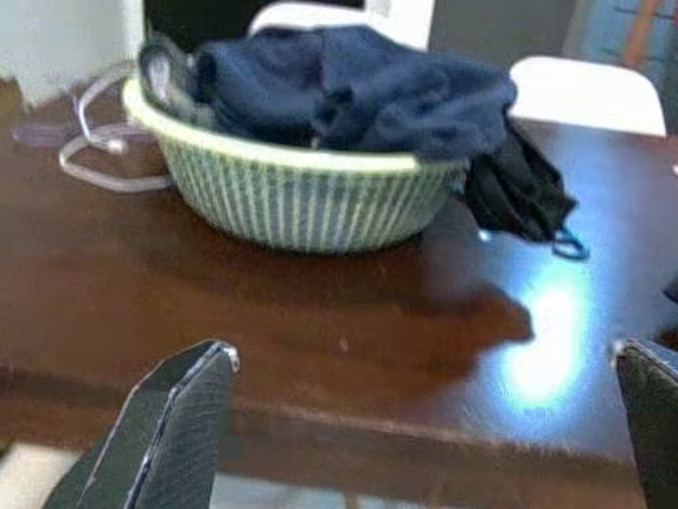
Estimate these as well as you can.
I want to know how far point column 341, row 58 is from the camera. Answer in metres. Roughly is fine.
0.50m
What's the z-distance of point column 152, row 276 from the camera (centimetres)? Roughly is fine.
45cm
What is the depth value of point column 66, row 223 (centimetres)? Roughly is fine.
50cm
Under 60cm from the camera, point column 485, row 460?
Yes
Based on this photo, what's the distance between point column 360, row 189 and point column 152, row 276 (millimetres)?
152mm
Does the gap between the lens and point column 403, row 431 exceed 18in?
No
